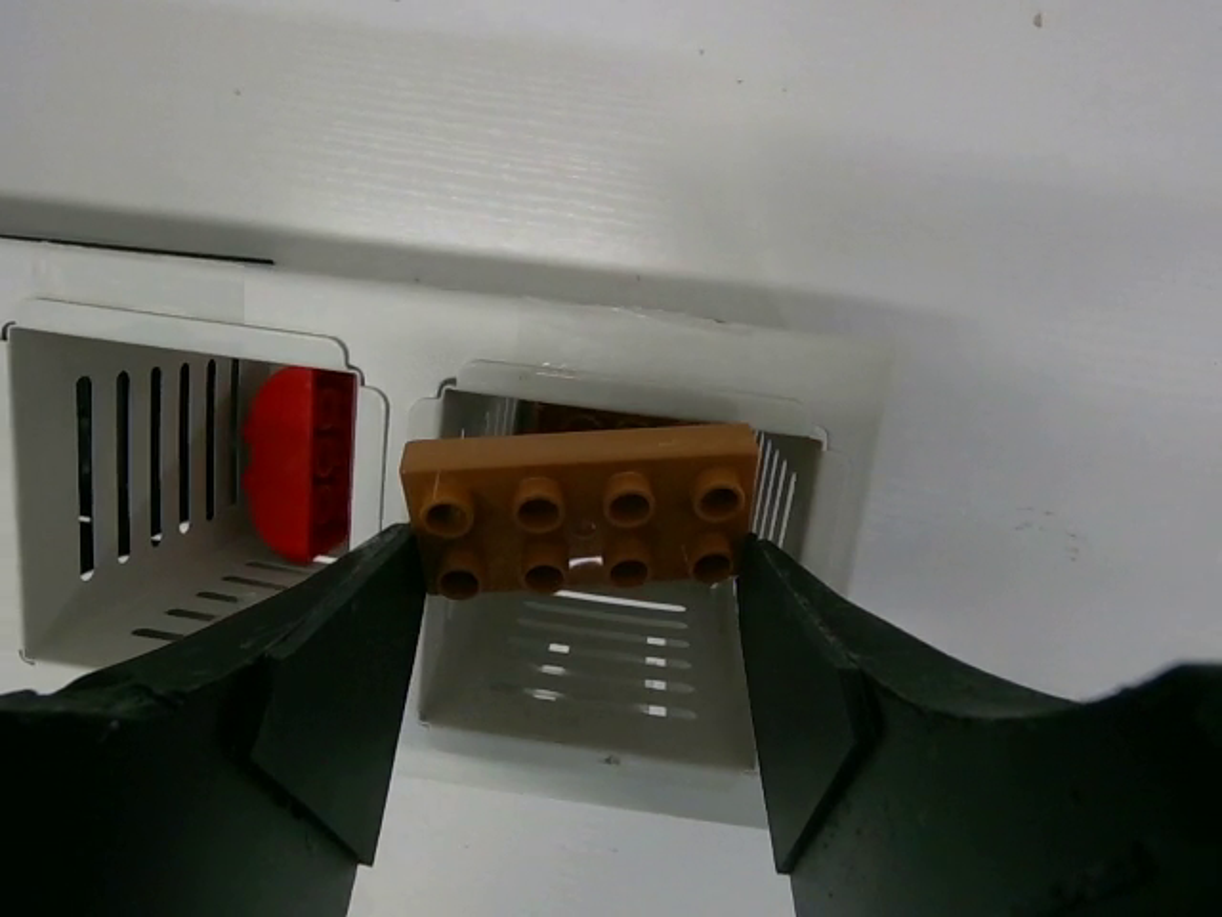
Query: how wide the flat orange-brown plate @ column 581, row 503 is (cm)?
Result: 2.9 centimetres
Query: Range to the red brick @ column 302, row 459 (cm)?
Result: 22.2 centimetres
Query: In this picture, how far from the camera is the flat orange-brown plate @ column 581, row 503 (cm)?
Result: 13.2 centimetres
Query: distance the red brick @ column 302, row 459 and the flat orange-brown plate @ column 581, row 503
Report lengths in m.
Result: 0.125 metres
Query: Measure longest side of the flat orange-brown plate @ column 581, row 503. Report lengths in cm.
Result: 6.0 centimetres
